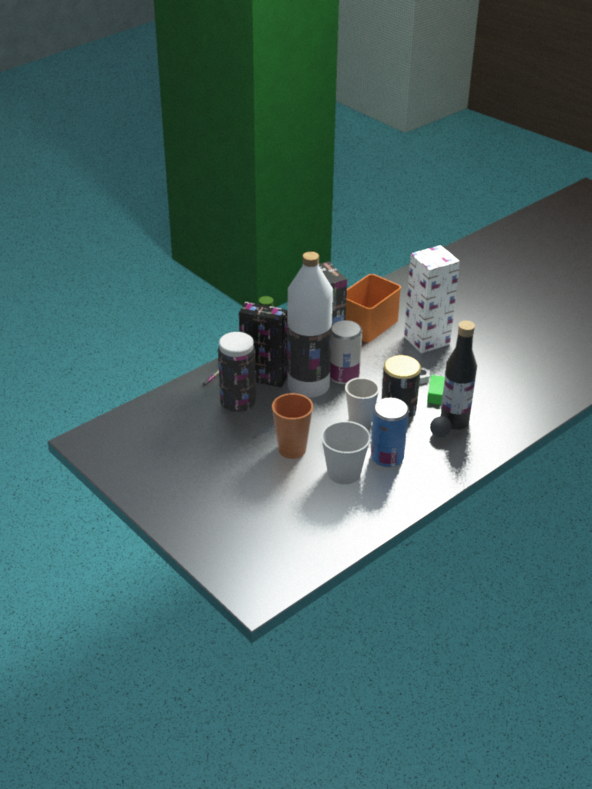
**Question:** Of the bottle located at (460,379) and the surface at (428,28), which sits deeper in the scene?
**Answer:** The surface at (428,28).

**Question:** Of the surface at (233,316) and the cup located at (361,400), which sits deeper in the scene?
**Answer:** The surface at (233,316).

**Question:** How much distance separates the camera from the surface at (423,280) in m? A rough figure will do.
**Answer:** 2.3m.

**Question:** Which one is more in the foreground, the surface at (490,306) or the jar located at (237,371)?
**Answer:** The jar located at (237,371).

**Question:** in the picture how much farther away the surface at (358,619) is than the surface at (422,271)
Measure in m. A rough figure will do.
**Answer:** 0.5m.

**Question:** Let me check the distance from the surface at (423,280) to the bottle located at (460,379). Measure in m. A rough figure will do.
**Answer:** 0.3m.

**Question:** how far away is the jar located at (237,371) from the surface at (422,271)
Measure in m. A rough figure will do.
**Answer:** 0.5m.

